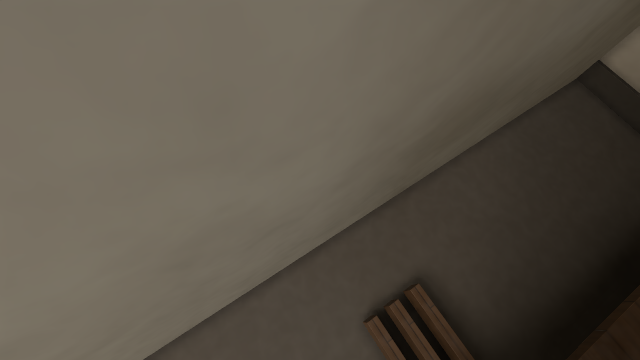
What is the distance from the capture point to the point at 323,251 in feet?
3.854

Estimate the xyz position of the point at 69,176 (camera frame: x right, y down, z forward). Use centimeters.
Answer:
(-16.9, -0.2, 21.1)

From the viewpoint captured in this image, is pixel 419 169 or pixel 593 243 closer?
pixel 419 169

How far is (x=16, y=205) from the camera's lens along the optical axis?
0.206 meters

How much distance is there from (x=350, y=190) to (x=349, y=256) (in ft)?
1.694

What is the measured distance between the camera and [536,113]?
148.8 cm

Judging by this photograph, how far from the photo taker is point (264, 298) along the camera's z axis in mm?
1099

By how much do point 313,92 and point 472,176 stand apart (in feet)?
4.031

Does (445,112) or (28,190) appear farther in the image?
(445,112)

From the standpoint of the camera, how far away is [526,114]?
4.861ft

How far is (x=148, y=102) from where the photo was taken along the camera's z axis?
19.9 cm

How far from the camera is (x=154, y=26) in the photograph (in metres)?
0.162

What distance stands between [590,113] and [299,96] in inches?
71.26

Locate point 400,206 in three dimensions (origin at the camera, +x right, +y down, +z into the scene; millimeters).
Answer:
(324, 107, 1263)

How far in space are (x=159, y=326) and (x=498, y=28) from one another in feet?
2.944

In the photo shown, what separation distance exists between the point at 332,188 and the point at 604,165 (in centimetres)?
146.6

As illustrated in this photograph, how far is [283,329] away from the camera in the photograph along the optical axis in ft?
3.493

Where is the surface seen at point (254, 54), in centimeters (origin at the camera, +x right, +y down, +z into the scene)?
(-4.5, -8.7, 21.7)

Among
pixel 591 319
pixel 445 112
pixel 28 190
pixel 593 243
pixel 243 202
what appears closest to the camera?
pixel 28 190

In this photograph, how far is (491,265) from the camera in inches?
46.96

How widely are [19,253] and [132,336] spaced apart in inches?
21.19

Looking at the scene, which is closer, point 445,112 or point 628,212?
point 445,112

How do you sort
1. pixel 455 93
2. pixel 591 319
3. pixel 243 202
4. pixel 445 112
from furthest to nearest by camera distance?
pixel 591 319 → pixel 445 112 → pixel 455 93 → pixel 243 202
